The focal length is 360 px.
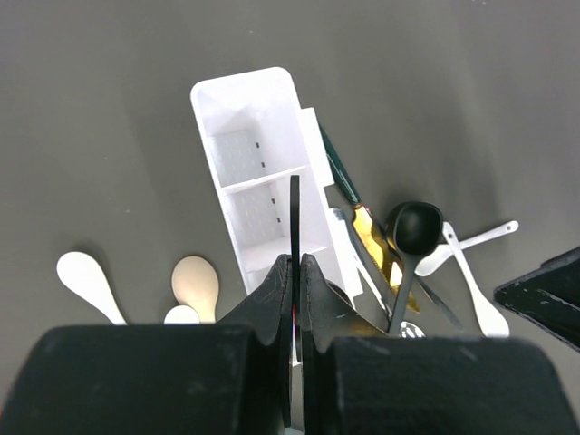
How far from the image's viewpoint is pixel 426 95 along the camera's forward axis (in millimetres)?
318

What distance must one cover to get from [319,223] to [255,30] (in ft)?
0.590

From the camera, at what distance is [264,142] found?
10.81 inches

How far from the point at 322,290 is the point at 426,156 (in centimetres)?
25.5

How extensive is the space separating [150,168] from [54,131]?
68 mm

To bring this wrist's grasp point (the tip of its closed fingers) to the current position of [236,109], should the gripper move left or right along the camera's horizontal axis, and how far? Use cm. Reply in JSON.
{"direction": "left", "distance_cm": 3.5}

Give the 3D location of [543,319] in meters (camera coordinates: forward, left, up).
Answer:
(0.227, -0.161, -0.066)

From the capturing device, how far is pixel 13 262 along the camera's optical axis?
24.2cm

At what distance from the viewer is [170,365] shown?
0.105 feet

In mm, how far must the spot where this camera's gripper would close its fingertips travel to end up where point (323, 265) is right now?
52

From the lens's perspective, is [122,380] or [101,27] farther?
[101,27]

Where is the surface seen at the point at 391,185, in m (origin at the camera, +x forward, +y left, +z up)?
(0.311, -0.085, 0.029)

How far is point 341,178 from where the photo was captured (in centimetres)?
29.2

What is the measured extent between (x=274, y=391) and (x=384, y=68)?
307 mm

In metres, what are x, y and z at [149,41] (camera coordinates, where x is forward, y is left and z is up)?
(0.261, 0.108, 0.132)

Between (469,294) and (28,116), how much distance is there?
38.9cm

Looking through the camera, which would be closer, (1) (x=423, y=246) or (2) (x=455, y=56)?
(1) (x=423, y=246)

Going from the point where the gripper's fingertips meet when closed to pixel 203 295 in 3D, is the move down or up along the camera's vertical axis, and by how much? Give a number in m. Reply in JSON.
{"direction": "down", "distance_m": 0.039}

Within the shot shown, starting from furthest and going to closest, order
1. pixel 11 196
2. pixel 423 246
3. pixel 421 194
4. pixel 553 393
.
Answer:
1. pixel 421 194
2. pixel 423 246
3. pixel 11 196
4. pixel 553 393

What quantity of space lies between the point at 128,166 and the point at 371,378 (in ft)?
0.876

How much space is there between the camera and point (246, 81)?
0.581 feet

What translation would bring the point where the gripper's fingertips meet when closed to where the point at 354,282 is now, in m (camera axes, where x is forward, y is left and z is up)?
(0.040, -0.031, -0.015)

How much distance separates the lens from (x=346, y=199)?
0.300 m

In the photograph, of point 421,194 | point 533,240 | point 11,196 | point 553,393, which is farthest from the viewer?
point 533,240

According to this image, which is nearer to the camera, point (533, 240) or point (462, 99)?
point (462, 99)

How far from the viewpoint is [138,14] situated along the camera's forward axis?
0.258 metres

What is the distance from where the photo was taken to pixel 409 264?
28.9cm
